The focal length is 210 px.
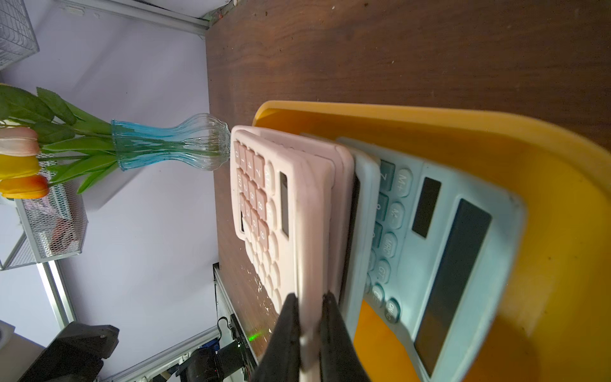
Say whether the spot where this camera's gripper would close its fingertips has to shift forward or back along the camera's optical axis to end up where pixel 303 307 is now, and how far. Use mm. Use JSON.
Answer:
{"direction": "back", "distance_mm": 19}

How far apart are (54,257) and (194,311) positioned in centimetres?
54.3

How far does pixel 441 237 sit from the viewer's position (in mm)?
111

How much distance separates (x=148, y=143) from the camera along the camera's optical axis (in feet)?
1.284

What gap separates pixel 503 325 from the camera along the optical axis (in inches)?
4.69

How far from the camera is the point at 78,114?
334mm

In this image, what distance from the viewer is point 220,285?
0.785m

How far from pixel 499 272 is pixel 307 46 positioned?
0.756 feet

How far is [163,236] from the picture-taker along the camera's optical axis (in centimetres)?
67.5

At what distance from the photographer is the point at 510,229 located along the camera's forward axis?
81 millimetres

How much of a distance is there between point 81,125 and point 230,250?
1.322 ft

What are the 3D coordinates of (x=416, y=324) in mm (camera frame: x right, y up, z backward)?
(67, -77, -130)

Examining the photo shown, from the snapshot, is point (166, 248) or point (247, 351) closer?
point (247, 351)

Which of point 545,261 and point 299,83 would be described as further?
point 299,83

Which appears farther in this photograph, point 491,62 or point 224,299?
point 224,299

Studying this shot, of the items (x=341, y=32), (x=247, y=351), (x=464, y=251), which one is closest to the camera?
(x=464, y=251)

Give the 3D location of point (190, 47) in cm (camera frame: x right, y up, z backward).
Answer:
(-28.7, 32.4, -53.2)

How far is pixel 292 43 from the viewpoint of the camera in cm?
24.1

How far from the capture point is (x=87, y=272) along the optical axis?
1.943 ft

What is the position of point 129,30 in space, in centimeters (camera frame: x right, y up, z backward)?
(-38.3, 31.8, -46.5)

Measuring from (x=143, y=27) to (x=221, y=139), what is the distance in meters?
0.303

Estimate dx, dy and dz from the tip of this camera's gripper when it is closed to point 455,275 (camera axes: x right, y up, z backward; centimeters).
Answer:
(7.2, 1.1, -0.9)

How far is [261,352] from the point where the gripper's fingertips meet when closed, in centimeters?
52.5

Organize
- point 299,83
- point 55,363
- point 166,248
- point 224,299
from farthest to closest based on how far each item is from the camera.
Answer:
point 224,299
point 166,248
point 55,363
point 299,83

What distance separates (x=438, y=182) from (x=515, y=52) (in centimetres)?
6.9

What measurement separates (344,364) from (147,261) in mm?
818

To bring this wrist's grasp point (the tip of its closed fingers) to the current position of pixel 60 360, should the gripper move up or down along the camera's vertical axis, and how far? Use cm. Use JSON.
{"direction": "down", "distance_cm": 15.1}
